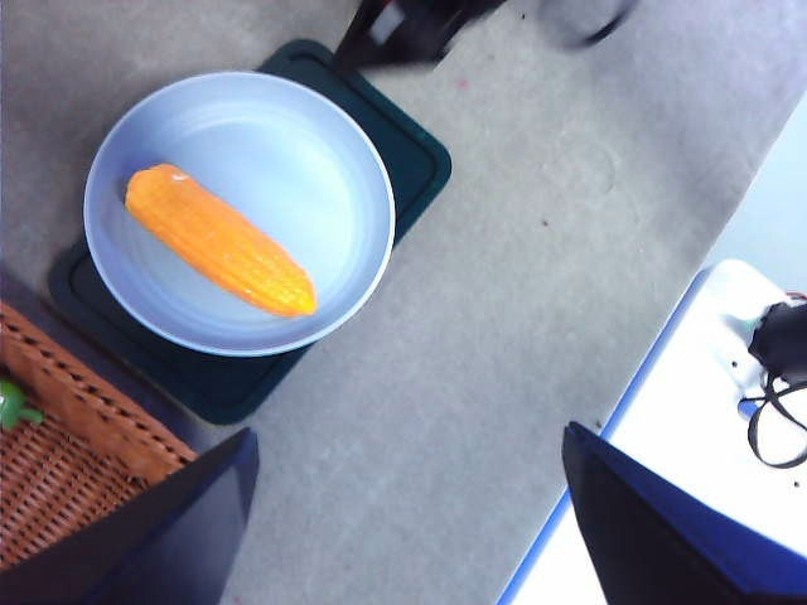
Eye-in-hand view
> In the real world, how wide is the yellow-orange corn at pixel 221,241 in cm?
5 centimeters
> What's the distance to the light-blue plate at pixel 317,151 from the camera position in cm?
44 centimeters
> Guess the length of the yellow-orange corn at pixel 221,241. In cm, please.
14 centimeters
> If you stretched a string from the flat black tray at pixel 416,151 straight to the wicker basket at pixel 63,430, how long would it be in cm?
31 centimeters
